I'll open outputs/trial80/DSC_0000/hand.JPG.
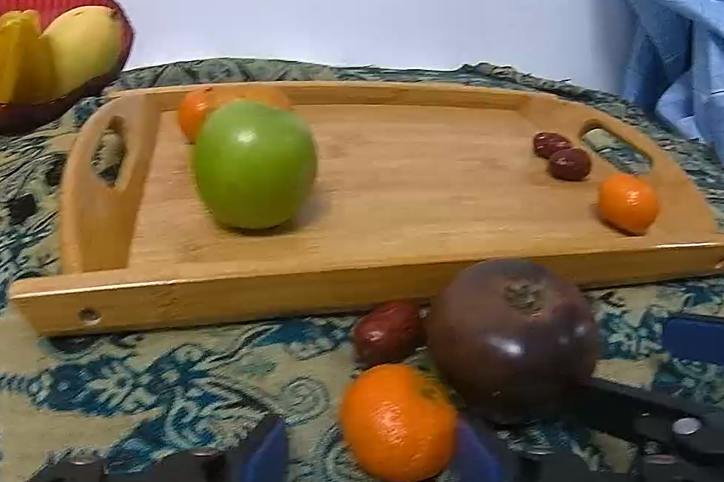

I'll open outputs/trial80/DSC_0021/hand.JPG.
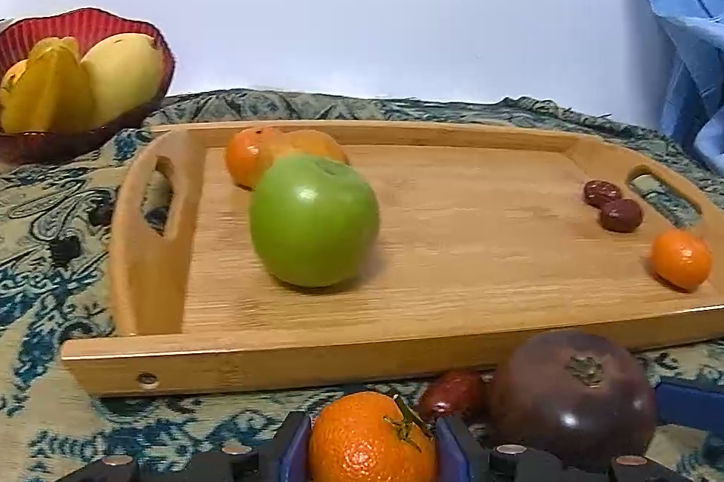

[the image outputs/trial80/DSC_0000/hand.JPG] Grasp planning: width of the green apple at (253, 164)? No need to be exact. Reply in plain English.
The real width of the green apple at (253, 164) is roughly 58 mm.
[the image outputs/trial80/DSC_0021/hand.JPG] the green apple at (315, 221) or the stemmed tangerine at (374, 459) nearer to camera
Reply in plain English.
Of the green apple at (315, 221) and the stemmed tangerine at (374, 459), the camera is closer to the stemmed tangerine.
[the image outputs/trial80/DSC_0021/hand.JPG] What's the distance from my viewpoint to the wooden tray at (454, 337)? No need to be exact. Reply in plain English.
The photo places the wooden tray at (454, 337) at a depth of 213 mm.
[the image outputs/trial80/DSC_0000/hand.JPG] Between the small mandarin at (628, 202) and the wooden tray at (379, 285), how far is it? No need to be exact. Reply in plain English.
Measured point to point, the wooden tray at (379, 285) and the small mandarin at (628, 202) are 162 mm apart.
